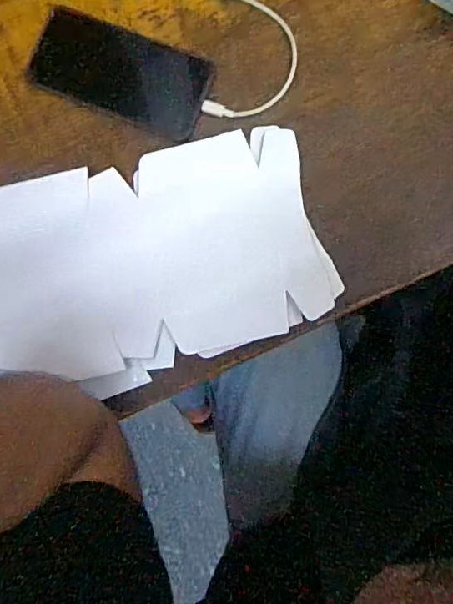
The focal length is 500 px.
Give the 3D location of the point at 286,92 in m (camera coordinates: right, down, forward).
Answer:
(0.053, -0.184, 0.432)

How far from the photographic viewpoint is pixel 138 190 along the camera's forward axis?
0.44 metres

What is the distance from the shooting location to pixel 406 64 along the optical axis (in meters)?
0.42

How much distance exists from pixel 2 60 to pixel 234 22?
21.5cm

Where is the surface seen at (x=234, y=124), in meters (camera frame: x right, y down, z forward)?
(0.006, -0.155, 0.432)

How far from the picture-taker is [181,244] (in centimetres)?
43.8

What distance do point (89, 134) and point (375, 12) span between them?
0.27 metres

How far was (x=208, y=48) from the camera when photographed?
436 millimetres

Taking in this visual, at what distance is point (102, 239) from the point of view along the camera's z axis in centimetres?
43.9

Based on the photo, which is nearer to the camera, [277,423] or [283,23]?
[283,23]

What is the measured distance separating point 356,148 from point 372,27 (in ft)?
0.35

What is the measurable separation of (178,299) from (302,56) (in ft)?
0.79

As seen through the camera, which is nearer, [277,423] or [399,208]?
[399,208]

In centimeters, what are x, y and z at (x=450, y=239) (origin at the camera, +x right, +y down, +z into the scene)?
(19.0, -5.3, 42.9)

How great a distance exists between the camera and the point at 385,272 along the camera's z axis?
0.44 metres

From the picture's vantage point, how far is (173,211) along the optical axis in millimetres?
438

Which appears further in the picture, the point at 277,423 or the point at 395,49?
the point at 277,423

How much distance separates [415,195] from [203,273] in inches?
7.61

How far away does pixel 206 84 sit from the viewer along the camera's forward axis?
0.43m

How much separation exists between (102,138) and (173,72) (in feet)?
0.28

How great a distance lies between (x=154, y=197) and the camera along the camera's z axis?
0.44 m
